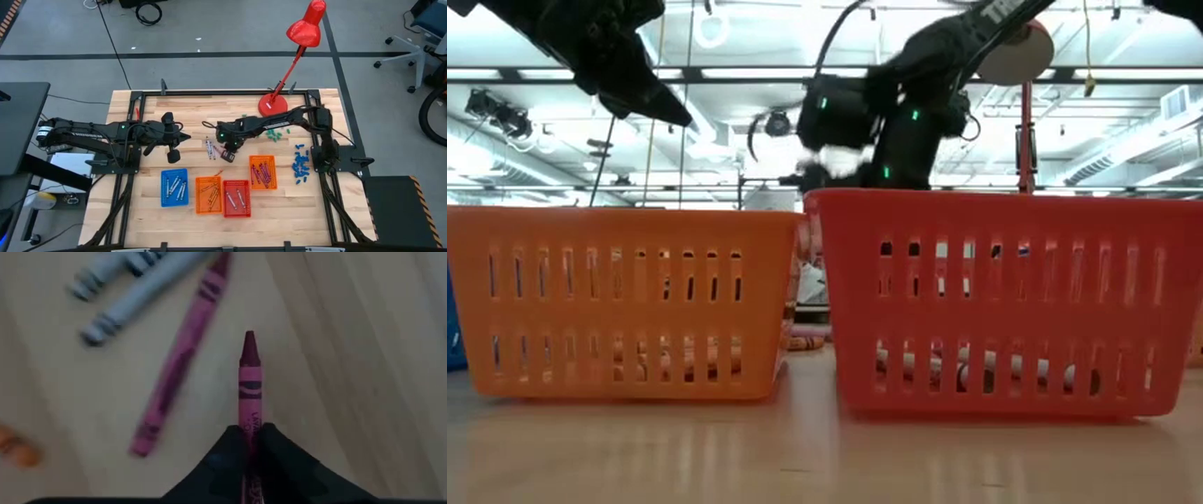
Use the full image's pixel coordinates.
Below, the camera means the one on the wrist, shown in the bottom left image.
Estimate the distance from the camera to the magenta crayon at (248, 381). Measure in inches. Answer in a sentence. The magenta crayon at (248, 381) sits about 3.9 in away.
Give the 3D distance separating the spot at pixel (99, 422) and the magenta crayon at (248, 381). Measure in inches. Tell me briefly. About 2.9 in, straight-line.
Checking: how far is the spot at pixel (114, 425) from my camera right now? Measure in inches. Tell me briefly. 5.0 in or so.
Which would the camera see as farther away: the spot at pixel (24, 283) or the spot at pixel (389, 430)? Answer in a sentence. The spot at pixel (24, 283) is deeper.
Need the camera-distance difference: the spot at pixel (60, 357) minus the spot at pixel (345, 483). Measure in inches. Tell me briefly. 2.6 in farther.
